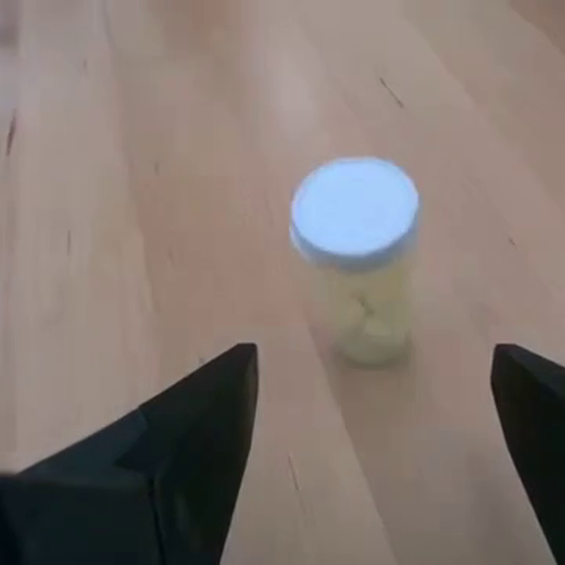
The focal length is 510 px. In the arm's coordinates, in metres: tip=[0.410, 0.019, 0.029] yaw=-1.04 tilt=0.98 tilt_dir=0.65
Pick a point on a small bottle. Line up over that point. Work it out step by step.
Small bottle: at (355, 258)
Going straight down, the gripper lands at: (397, 418)
Offset right in the picture ≈ -0.004 m
Offset up in the picture ≈ 0.015 m
Picture right, in the arm's axes = (cos(yaw), sin(yaw)) = (cos(-1.04), sin(-1.04)) = (0.506, -0.862)
Picture up, in the arm's axes = (-sin(yaw), cos(yaw)) = (0.862, 0.506)
Move = offset right · picture right + offset up · picture up = -0.004 · (0.506, -0.862) + 0.015 · (0.862, 0.506) = (0.011, 0.011) m
Target = tip + move = (0.410, 0.019) + (0.011, 0.011) = (0.421, 0.030) m
Length of the move = √(0.011² + 0.011²) = 0.016 m
Lined up before the move (within 0.02 m)? 0.016 < 0.02, so yes
